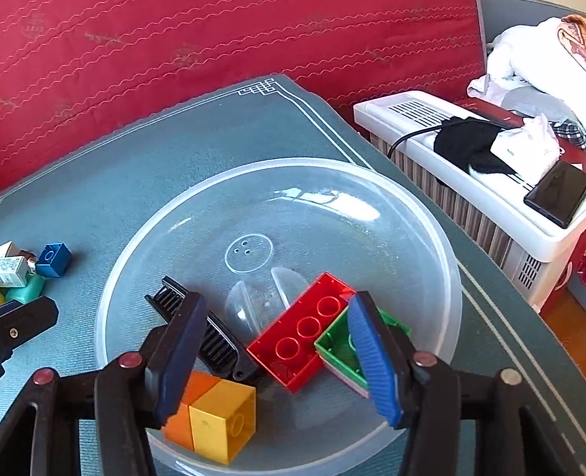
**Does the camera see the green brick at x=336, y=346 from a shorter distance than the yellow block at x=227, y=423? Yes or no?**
no

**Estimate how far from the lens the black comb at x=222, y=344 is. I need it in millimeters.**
The depth is 167 mm.

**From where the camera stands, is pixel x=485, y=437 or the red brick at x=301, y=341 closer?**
Pixel x=485, y=437, it seems.

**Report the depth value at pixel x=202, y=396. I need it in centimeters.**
Somewhere near 12.8 cm.

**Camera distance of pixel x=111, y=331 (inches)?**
6.7 in from the camera.

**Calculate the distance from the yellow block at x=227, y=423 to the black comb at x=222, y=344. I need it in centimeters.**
The distance is about 5.8 cm.

